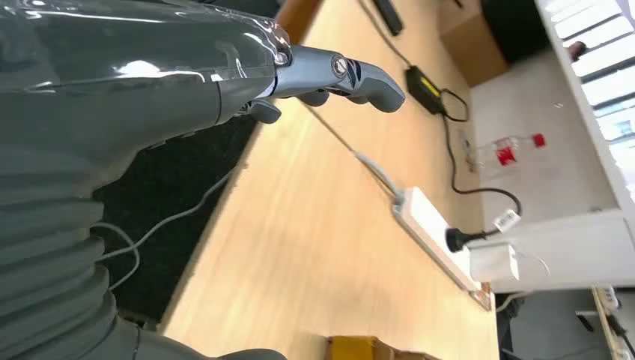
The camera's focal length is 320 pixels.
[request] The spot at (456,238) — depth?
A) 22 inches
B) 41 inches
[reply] A) 22 inches
